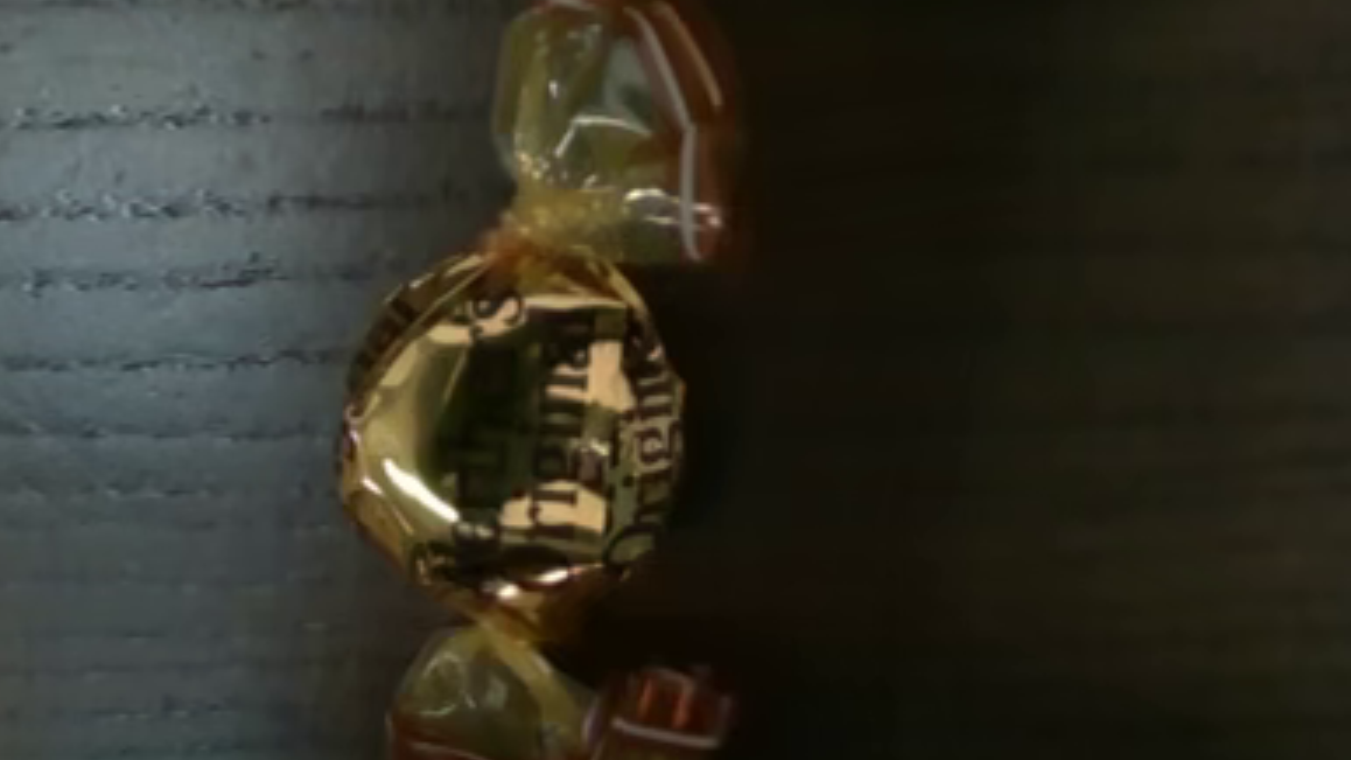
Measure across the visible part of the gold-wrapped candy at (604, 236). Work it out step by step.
Actual size ~ 3.7 cm
Edge pixels: (438, 594), (699, 35)
Size in pixels = sqrt((699 - 438)**2 + (594 - 35)**2) = 617 px
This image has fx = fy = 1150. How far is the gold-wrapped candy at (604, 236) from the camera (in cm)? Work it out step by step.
Depth = focal length * actual size / size in pixels = 1150 * 3.7 / 617 = 6.9 cm
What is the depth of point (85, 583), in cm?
8.8
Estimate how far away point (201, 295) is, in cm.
8.2
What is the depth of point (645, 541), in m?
0.072
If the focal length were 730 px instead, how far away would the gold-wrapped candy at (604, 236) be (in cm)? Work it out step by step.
Depth = focal length * actual size / size in pixels = 730 * 3.7 / 617 = 4.4 cm
